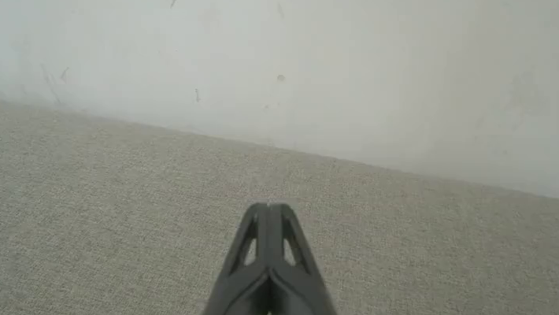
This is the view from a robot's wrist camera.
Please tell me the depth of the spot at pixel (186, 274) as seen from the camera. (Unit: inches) The camera is 10.6 inches from the spot at pixel (186, 274).
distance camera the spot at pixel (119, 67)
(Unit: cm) Roughly 58.3 centimetres.
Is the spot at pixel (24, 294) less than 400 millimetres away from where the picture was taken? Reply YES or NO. YES
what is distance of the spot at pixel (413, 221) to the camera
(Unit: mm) Estimated at 355 millimetres.
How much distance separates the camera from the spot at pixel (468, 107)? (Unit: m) Looks like 0.502 metres.
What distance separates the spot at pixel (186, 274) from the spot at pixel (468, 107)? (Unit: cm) 41.1 centimetres
